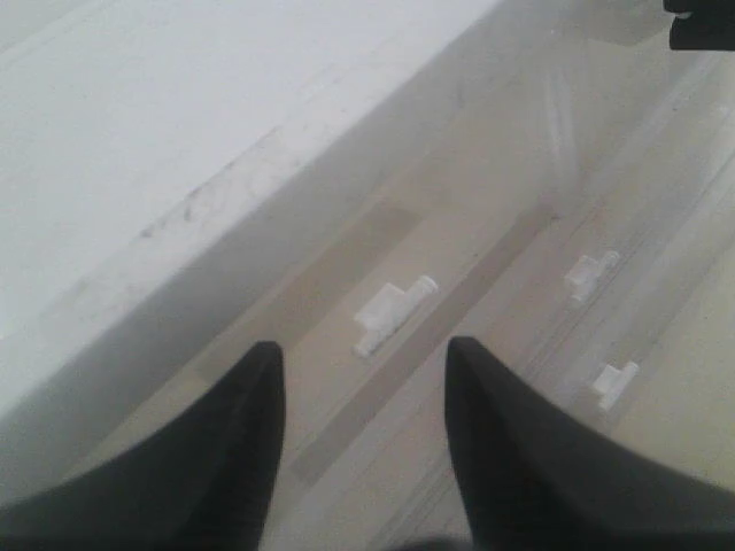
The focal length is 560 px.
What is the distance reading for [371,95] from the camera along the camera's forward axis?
123 mm

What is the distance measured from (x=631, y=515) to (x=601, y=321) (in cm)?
23.3

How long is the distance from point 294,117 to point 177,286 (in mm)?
45

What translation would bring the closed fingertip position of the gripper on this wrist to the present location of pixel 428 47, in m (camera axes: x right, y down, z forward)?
(0.013, -0.078, 0.010)

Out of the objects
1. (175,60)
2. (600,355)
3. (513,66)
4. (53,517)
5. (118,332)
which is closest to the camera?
(53,517)

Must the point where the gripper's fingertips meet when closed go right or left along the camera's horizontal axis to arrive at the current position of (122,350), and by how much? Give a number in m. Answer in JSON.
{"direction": "left", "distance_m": 0.043}

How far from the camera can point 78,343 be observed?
9.4 centimetres

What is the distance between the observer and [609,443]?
7.6 cm

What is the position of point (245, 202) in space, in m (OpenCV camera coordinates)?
(-0.023, -0.009, 0.108)

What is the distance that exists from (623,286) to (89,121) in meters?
0.24

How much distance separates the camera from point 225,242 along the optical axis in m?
0.10

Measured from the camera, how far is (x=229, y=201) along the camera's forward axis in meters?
0.11

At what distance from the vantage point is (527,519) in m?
0.07

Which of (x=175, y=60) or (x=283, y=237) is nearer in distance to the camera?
(x=283, y=237)

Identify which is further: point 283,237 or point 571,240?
point 571,240

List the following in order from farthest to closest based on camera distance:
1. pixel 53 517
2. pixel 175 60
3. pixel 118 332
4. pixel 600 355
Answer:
pixel 600 355 > pixel 175 60 > pixel 118 332 > pixel 53 517

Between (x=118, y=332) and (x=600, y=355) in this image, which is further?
(x=600, y=355)

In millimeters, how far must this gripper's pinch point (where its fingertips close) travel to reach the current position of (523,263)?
113

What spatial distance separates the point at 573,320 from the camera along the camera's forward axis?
0.829 ft

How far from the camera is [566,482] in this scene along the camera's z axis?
64 mm

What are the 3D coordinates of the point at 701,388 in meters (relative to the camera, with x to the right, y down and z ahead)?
(0.171, 0.070, 0.291)

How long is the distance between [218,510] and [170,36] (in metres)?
0.21

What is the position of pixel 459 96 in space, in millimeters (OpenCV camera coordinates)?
(23, -37, 137)

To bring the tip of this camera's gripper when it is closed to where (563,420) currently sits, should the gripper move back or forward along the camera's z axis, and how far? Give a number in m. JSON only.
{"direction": "back", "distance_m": 0.037}

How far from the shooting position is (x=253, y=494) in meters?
0.09

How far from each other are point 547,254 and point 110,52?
197 millimetres
